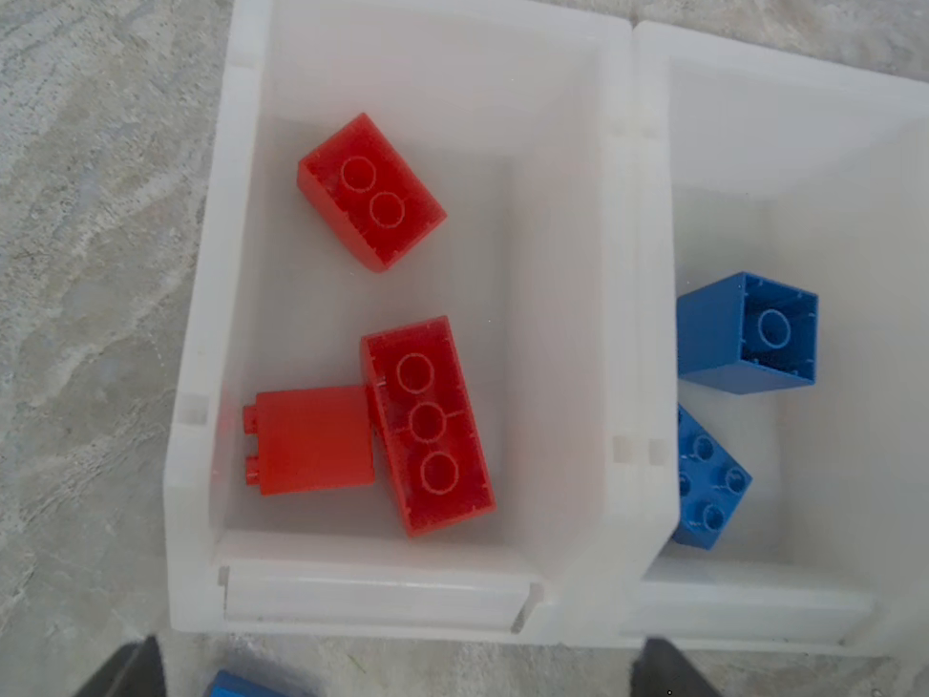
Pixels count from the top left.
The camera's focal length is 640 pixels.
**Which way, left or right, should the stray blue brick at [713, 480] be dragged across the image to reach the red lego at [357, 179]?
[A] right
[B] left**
[B] left

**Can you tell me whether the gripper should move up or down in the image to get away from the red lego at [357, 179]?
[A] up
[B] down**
[B] down

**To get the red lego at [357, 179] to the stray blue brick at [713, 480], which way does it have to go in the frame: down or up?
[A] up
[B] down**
[B] down

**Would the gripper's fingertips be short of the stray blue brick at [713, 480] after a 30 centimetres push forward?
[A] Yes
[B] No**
[B] No

